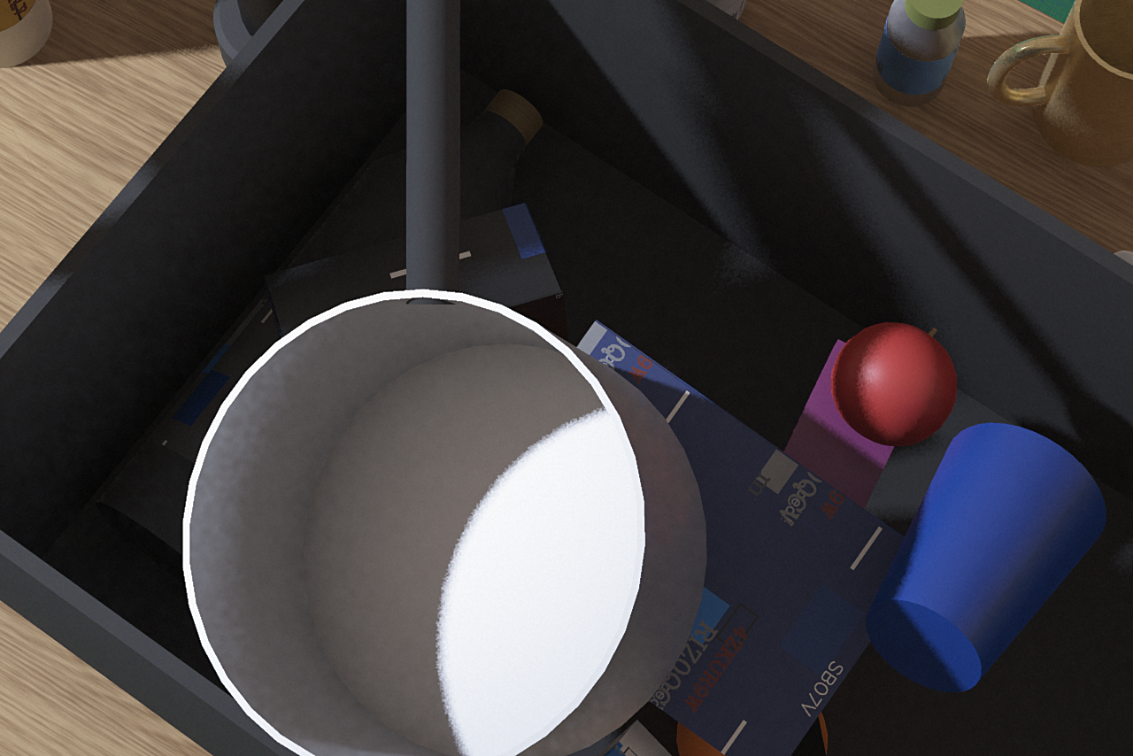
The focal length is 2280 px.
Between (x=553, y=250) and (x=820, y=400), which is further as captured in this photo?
(x=553, y=250)

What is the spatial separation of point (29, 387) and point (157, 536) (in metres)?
0.108

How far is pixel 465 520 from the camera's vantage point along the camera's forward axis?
1.033m

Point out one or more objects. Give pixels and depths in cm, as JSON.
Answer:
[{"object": "cup", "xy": [982, 554], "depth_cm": 96.8}, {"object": "pot", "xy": [440, 507], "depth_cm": 103.8}]

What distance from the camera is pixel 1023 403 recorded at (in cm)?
120.7

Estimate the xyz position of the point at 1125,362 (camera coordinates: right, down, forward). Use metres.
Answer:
(0.269, -0.007, 1.098)

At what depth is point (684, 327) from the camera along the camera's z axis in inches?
49.34

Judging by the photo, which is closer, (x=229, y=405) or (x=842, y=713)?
(x=229, y=405)

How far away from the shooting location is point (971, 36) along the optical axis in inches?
52.02

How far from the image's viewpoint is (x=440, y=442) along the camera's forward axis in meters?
1.042

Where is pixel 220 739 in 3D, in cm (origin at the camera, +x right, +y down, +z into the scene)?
(-16.1, 16.9, 106.3)

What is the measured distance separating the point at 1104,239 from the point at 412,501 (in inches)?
18.13

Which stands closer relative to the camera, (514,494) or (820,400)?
(514,494)

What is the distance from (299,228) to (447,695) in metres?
0.334

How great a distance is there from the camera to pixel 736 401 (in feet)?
4.065

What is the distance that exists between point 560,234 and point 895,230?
216 mm

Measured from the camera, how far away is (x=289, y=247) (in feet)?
4.123

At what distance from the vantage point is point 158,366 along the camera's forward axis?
1188mm
